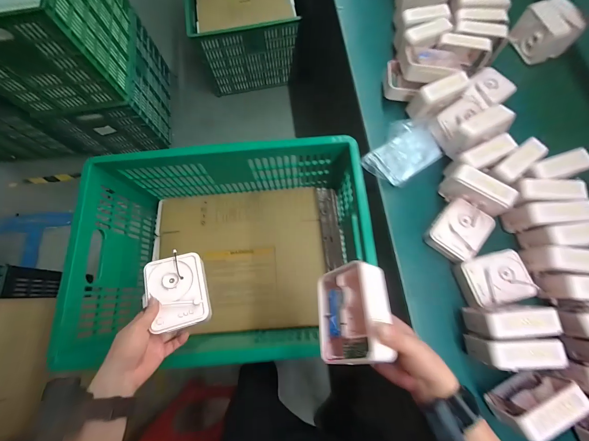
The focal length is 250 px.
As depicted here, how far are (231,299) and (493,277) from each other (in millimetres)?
619

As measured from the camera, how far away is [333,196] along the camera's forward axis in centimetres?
84.0

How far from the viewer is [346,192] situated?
0.675 meters

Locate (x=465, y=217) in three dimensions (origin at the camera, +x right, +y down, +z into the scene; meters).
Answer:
(0.386, -0.006, 0.575)

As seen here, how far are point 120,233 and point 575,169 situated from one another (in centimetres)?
108.8

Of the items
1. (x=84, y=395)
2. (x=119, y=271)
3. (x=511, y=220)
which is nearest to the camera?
(x=84, y=395)

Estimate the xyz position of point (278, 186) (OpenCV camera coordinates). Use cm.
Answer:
(-5.1, -10.7, 81.0)

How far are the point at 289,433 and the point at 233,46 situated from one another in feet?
5.355

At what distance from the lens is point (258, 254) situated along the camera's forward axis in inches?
29.66

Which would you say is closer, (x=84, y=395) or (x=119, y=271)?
(x=84, y=395)

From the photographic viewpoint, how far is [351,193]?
2.130 feet

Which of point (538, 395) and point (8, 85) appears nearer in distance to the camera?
point (538, 395)

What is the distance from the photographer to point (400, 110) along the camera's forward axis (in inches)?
28.35

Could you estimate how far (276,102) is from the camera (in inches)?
63.24

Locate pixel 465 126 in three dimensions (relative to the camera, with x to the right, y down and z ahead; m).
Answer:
(0.381, -0.209, 0.567)

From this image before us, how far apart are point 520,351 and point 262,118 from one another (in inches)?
60.49

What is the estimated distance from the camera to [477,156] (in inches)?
21.23

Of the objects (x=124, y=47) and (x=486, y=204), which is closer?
(x=486, y=204)

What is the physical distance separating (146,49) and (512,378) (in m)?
1.974

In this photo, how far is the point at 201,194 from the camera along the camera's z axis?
820 millimetres

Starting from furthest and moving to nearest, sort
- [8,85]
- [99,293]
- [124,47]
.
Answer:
[124,47] → [8,85] → [99,293]

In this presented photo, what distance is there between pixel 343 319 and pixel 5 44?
136.6cm

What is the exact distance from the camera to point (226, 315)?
67.7 cm
